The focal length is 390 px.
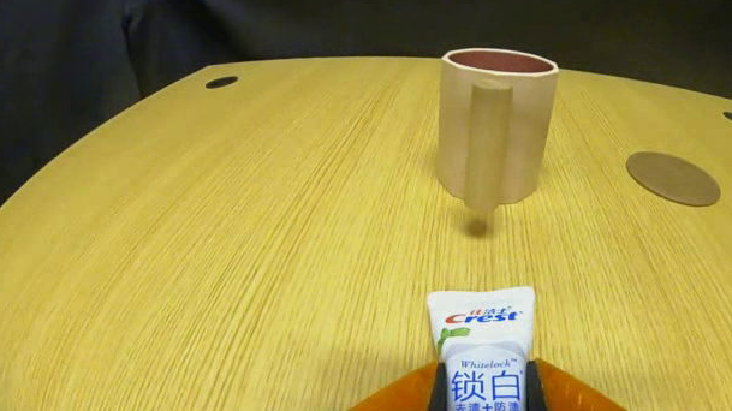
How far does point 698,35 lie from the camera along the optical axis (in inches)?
15.21

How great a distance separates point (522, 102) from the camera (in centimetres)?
20.2

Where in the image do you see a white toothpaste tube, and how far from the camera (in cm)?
[486, 398], 11.2 cm

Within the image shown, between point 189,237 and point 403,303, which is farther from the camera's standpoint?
point 189,237

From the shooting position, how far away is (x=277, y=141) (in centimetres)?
36.0

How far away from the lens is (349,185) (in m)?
0.284

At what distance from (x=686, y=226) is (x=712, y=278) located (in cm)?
5.6

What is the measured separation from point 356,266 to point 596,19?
546 mm

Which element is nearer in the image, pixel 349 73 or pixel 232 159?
pixel 232 159

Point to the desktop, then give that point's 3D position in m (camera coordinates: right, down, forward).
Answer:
(204, 255), at (-0.110, 0.035, 0.239)

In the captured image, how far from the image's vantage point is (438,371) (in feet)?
0.426

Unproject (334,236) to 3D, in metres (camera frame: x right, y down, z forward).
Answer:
(-0.020, 0.021, 0.240)

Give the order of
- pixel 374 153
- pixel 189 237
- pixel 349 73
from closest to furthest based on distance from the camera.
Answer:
pixel 189 237
pixel 374 153
pixel 349 73

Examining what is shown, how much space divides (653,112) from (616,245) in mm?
303

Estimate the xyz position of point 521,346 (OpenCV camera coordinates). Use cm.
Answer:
(5.7, 6.3, 13.0)

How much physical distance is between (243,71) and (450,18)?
354 mm

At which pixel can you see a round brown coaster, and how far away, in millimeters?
(673, 178), 246 millimeters

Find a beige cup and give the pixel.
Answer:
(494, 126)

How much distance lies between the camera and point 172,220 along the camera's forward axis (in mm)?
275

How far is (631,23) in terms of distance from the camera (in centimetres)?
42.5

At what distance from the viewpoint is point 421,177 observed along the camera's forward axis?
28.5cm
